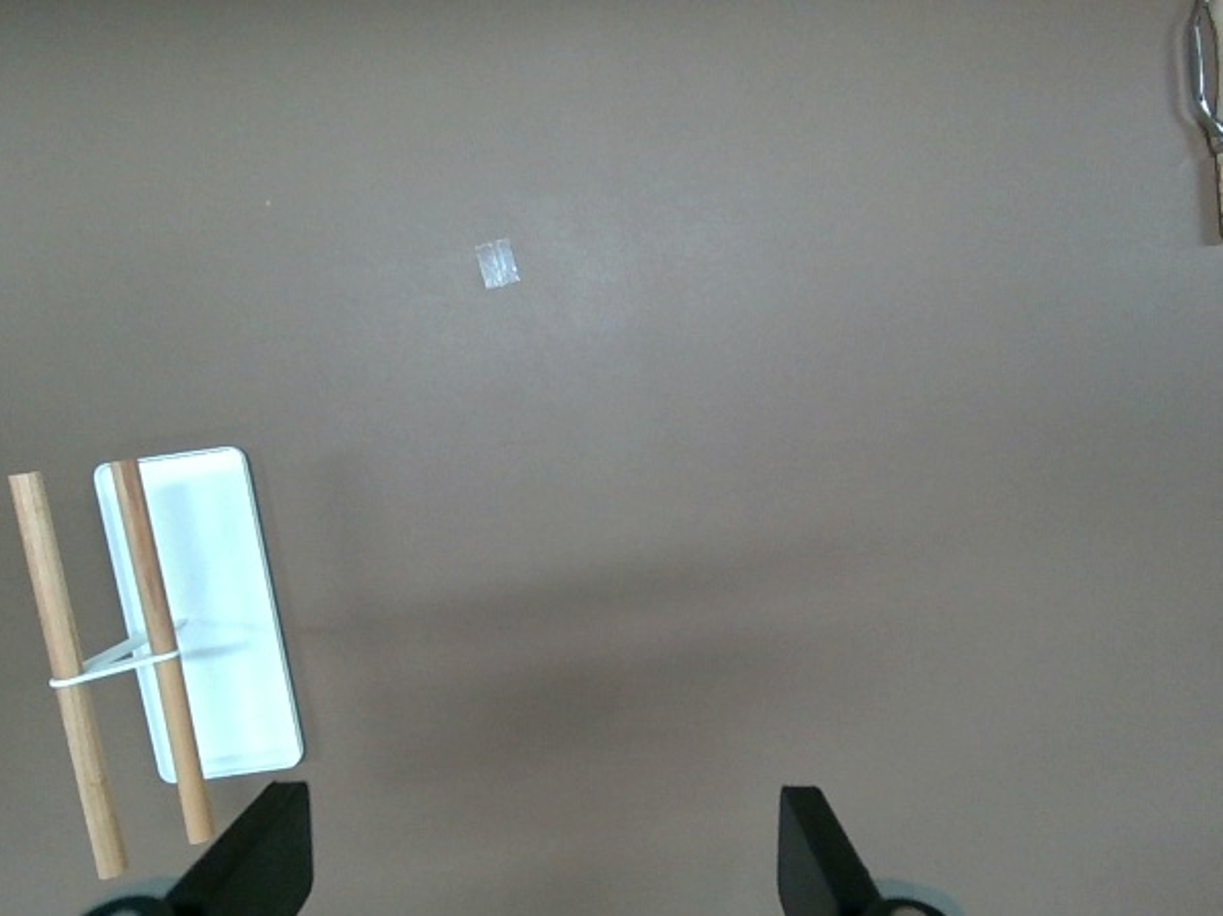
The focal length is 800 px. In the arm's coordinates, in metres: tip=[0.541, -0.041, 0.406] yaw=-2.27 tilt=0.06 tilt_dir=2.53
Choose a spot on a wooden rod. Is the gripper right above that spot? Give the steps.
Wooden rod: at (25, 486)
Going straight down, the gripper lands at: (581, 500)
Gap right in the image ≈ -0.302 m
Gap up in the image ≈ 0.035 m
Image right, in the arm's axes = (cos(yaw), sin(yaw)) = (cos(-2.27), sin(-2.27)) = (-0.644, -0.765)
Image up, in the arm's axes = (-sin(yaw), cos(yaw)) = (0.765, -0.644)
Move = gap right × image right + gap up × image up = -0.302 × (-0.644, -0.765) + 0.035 × (0.765, -0.644) = (0.221, 0.208) m
New position = tip + move = (0.541, -0.041) + (0.221, 0.208) = (0.762, 0.167) m
Distance to move = √(0.221² + 0.208²) = 0.303 m
Lined up (within 0.02 m)? 0.303 ≥ 0.02, so no
